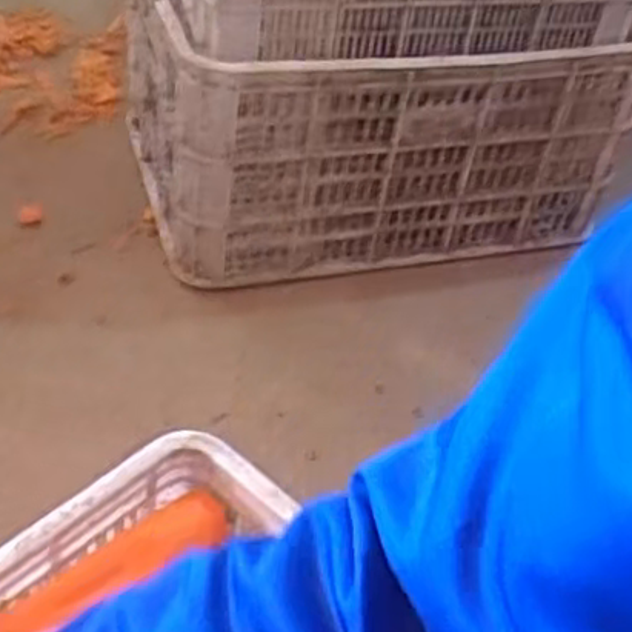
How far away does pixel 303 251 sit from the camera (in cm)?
127.8

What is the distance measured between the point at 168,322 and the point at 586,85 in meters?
0.570

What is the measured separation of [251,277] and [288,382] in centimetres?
14.6

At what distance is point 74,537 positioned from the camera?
0.716m

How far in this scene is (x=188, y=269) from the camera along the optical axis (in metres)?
1.250

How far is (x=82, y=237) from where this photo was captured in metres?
1.333

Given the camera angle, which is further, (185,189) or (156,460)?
(185,189)

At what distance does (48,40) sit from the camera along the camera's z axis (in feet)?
5.439

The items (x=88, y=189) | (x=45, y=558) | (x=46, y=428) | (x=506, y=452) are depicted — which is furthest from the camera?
(x=88, y=189)

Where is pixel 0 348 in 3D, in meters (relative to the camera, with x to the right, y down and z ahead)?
(-0.355, 0.035, 1.170)

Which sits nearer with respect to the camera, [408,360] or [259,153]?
[259,153]

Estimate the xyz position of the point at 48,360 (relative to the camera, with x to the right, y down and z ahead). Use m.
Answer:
(-0.299, 0.049, 1.159)

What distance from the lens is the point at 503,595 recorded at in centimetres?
32.4

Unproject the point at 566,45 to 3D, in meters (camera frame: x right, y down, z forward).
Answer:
(0.294, -0.317, 1.172)

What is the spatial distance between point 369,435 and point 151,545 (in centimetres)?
46.8

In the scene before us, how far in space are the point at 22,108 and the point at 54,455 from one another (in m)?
0.613

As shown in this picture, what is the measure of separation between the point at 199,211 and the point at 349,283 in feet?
0.748

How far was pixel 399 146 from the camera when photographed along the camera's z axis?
1.191 metres

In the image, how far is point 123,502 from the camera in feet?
2.425

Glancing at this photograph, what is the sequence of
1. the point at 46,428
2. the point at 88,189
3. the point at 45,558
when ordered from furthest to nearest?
the point at 88,189, the point at 46,428, the point at 45,558

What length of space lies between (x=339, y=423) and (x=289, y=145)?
32.3 cm

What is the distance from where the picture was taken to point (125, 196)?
1.406 metres

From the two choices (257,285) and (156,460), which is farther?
(257,285)
